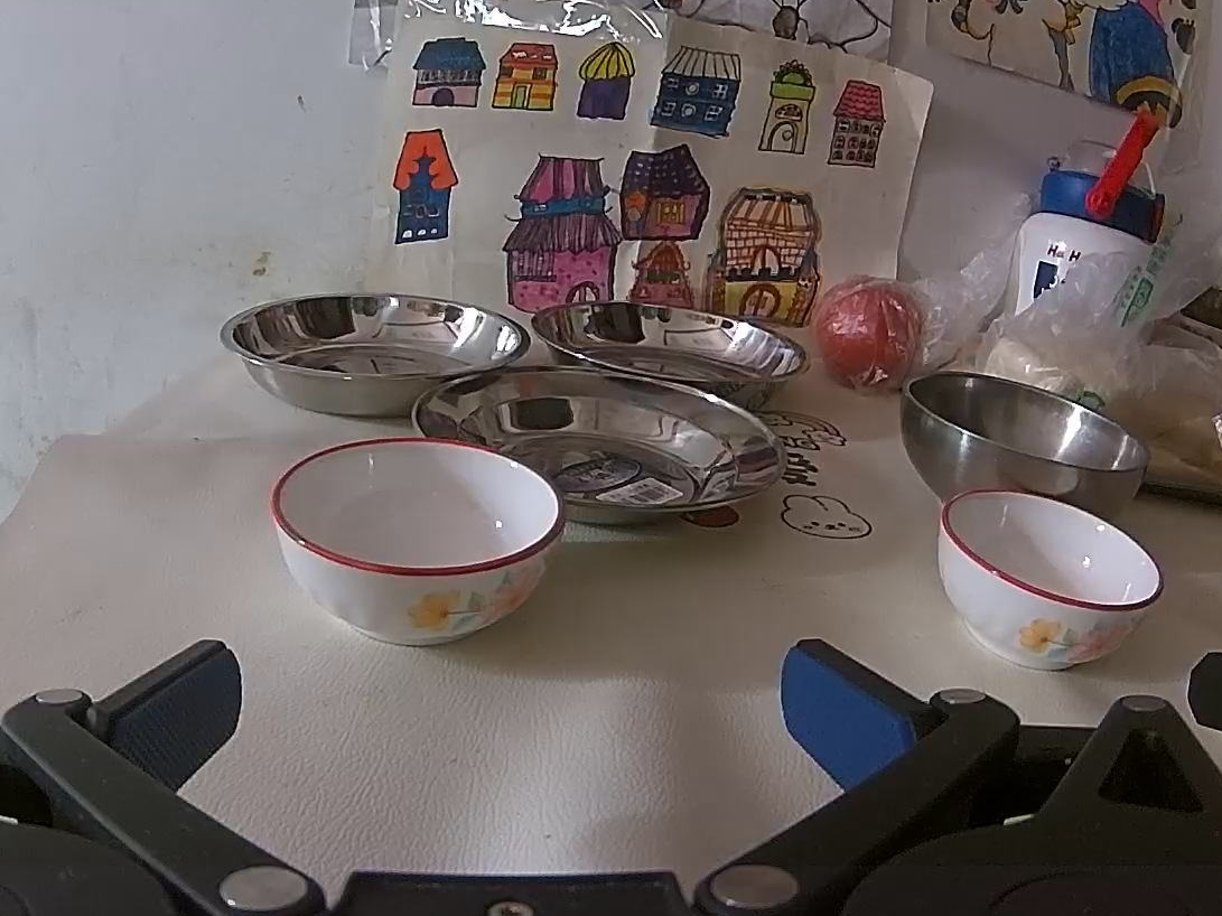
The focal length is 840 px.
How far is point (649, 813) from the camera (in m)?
0.18
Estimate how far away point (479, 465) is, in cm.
27.8
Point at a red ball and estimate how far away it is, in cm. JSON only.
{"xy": [866, 328], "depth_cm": 48.5}
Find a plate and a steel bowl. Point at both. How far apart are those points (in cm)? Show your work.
Plate: pixel (635, 449), depth ~ 38.3 cm
Steel bowl: pixel (423, 334), depth ~ 47.0 cm
Gap across the image ~ 12.5 cm
Depth gap = 47.0 - 38.3 = 8.7 cm
Straight-line distance = sqrt(gap across the image**2 + depth gap**2) = sqrt(12.5**2 + 8.7**2) = 15.2 cm
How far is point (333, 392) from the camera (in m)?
0.39
